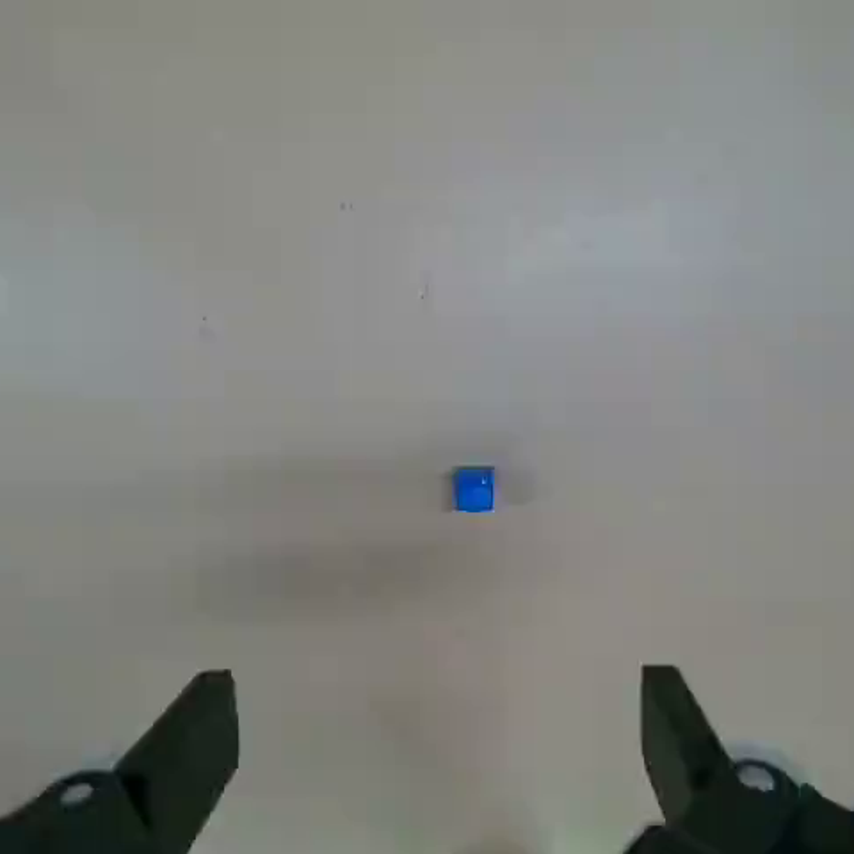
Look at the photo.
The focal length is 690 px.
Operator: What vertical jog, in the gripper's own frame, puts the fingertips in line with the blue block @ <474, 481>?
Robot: down 38 mm
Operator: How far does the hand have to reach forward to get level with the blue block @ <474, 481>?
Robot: 426 mm
